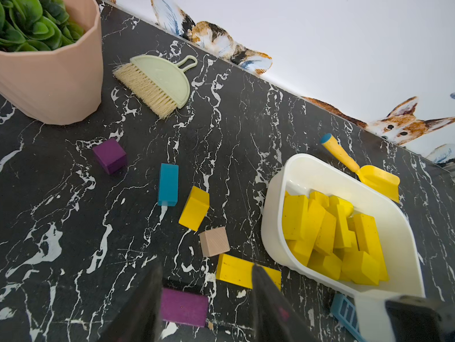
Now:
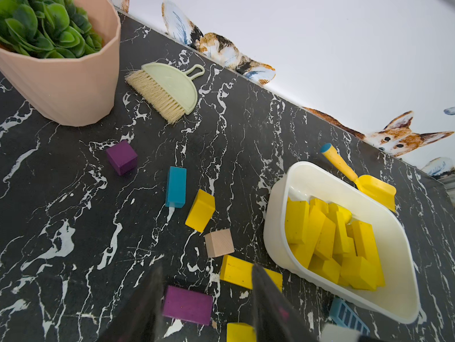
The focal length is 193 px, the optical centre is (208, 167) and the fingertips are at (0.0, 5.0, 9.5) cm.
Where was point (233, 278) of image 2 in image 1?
[229, 277]
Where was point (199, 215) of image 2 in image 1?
[193, 213]
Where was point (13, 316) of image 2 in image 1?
out of view
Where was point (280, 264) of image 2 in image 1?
[279, 261]
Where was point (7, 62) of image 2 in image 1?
out of view
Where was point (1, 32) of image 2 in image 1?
out of view
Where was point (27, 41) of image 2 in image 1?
out of view
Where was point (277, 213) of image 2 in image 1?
[274, 209]
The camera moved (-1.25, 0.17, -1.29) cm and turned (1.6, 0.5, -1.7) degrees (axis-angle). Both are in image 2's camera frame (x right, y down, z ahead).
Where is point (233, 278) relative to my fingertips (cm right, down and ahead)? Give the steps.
In image 1: (229, 277)
Lens distortion: small
Without the rotation = (229, 277) rotated by (-1.6, -0.5, 1.7) degrees = (224, 285)
Shift in x = 224 - 233 = -9 px, too small to triangulate
Depth ≈ 25.6 cm
Right of the camera ≈ 3.3 cm
Down from the camera ≈ 13.8 cm
Offset = (right, down, depth) - fingertips = (3.3, 13.8, 25.6) - (0.0, 5.0, 9.5) = (3.3, 8.8, 16.1) cm
Between the fingers? no
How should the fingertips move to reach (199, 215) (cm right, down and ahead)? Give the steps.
In image 1: (193, 213)
Lens distortion: small
Without the rotation = (193, 213) rotated by (-1.6, -0.5, 1.7) degrees = (190, 218)
Shift in x = 190 - 199 = -9 px, too small to triangulate
Depth ≈ 27.3 cm
Right of the camera ≈ -1.3 cm
Down from the camera ≈ 6.3 cm
Offset = (right, down, depth) - fingertips = (-1.3, 6.3, 27.3) - (0.0, 5.0, 9.5) = (-1.3, 1.3, 17.8) cm
Between the fingers? no
